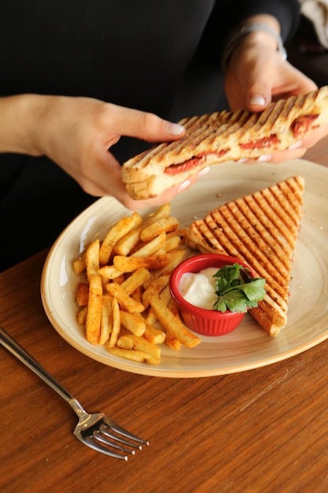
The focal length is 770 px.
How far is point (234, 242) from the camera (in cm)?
70.2
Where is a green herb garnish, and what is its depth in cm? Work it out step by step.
Pixel: (237, 289)
Edge pixels: (215, 283), (264, 294)
Apparent span = sqrt((264 - 215)^2 + (294 - 283)^2) = 50 px
Actual span: about 4.0 cm
Distance from the camera = focal length * actual span / apparent span = 770 * 4.0 / 50 = 61.6 cm
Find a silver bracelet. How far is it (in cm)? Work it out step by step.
Pixel: (245, 33)
Edge pixels: (226, 45), (278, 35)
Apparent span = sqrt((278 - 226)^2 + (45 - 35)^2) = 53 px
Actual span: about 5.7 cm
Distance from the camera = focal length * actual span / apparent span = 770 * 5.7 / 53 = 82.8 cm
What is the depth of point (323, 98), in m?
0.643
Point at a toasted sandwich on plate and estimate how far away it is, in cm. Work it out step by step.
Pixel: (258, 242)
Edge pixels: (250, 194), (274, 336)
Apparent span = sqrt((274 - 250)^2 + (336 - 194)^2) = 144 px
Actual span: about 13.2 cm
Distance from the camera = focal length * actual span / apparent span = 770 * 13.2 / 144 = 70.6 cm
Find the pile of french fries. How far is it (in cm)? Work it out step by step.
Pixel: (133, 287)
Edge pixels: (128, 358), (138, 213)
Apparent span = sqrt((138 - 128)^2 + (358 - 213)^2) = 145 px
Actual span: about 12.3 cm
Distance from the camera = focal length * actual span / apparent span = 770 * 12.3 / 145 = 65.3 cm
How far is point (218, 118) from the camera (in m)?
0.678
